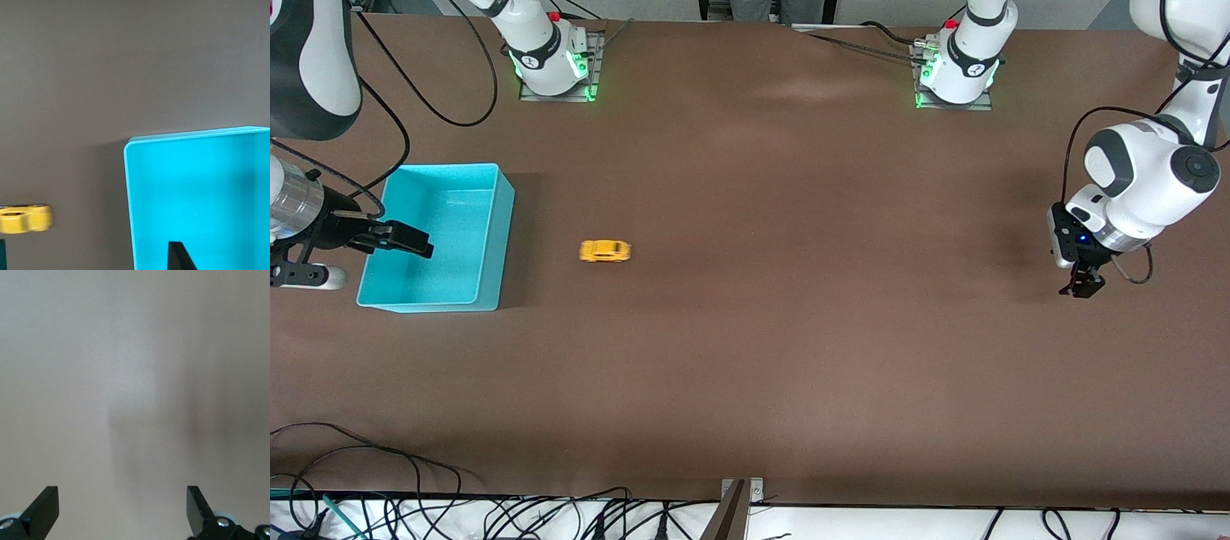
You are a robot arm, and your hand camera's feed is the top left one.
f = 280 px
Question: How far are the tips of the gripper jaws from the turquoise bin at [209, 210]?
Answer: About 397mm

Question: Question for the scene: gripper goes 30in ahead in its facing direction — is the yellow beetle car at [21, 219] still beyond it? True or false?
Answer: False

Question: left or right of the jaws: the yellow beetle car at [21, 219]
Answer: Left

